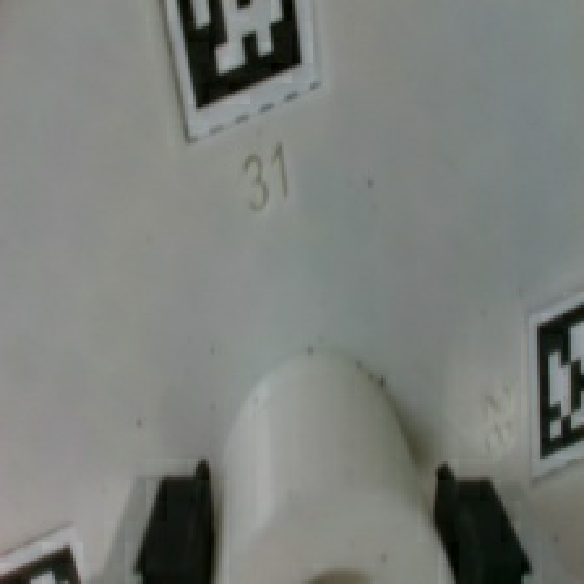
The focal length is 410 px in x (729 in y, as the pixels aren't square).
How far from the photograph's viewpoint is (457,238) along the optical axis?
4.00 inches

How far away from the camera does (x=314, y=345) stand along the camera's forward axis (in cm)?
8.4

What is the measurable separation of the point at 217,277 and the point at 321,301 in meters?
0.021

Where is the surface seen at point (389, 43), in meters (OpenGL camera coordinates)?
(0.021, 0.030, -0.091)

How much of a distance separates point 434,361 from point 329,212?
0.096ft

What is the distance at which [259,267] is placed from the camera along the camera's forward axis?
3.15 inches

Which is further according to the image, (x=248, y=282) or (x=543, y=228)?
(x=543, y=228)

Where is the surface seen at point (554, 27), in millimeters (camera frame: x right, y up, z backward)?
(58, 33, -93)

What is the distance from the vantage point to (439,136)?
3.79 inches

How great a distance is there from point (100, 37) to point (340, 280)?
0.056 metres

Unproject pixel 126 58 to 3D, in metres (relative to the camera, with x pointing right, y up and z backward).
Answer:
(-0.035, 0.027, -0.086)

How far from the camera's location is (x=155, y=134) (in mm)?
90

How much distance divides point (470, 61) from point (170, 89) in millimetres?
67

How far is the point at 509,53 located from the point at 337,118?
0.131 ft

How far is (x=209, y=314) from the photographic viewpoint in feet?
0.265

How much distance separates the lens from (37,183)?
0.293 feet

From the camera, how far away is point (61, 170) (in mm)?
89

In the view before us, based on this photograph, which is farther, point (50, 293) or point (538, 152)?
point (538, 152)

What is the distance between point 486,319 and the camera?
0.349 feet
